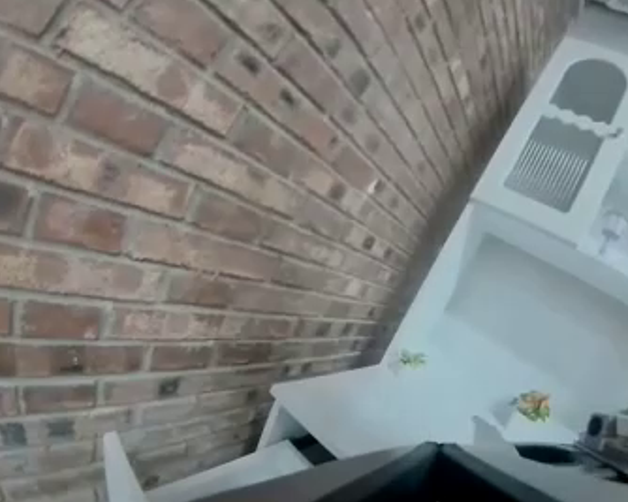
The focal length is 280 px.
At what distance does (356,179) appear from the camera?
0.575m

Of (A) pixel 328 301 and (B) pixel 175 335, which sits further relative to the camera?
(A) pixel 328 301

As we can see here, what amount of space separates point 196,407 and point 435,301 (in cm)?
65.7

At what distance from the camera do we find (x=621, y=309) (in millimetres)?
492

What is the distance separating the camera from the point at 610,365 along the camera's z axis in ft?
1.552

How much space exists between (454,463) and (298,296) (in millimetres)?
539

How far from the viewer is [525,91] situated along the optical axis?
862mm

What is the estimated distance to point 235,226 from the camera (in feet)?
1.512

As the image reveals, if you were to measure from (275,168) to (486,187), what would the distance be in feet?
1.661

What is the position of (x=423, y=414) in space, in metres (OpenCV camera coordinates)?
(0.221, 0.363, 0.528)

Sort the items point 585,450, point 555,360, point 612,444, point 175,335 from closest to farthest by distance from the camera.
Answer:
point 612,444 → point 585,450 → point 175,335 → point 555,360

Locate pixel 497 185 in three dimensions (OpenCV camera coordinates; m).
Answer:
(0.435, -0.185, 0.611)

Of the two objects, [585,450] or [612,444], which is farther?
[585,450]

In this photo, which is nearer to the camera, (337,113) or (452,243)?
(337,113)

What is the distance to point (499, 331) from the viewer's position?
0.742m

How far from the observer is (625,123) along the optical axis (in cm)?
41.9

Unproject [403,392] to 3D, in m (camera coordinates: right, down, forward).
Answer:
(0.197, 0.341, 0.610)

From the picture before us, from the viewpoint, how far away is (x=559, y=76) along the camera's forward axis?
1.854 ft

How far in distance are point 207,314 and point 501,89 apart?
1.007m

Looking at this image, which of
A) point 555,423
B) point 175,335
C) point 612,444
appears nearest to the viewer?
point 612,444

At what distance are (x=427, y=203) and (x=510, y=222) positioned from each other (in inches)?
9.83

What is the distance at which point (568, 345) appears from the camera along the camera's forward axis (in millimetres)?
581

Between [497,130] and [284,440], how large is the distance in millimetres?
1129
